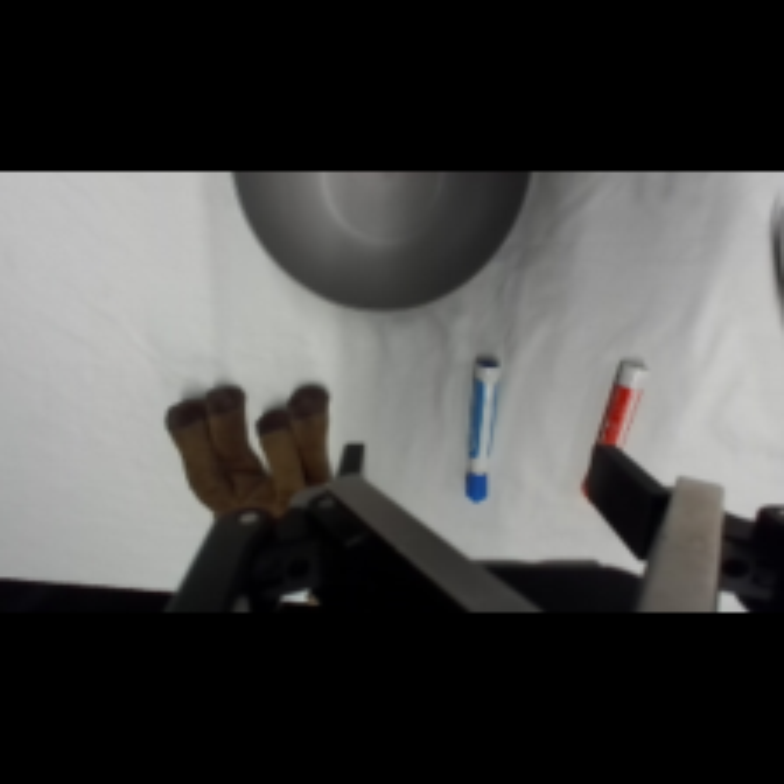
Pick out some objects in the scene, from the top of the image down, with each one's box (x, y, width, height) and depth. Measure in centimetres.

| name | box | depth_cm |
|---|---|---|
| gray metal bowl | [234, 172, 294, 136] | 30.6 |
| blue marker | [466, 360, 34, 144] | 33.1 |
| red marker | [598, 360, 50, 88] | 33.0 |
| brown plush toy | [168, 385, 164, 133] | 34.7 |

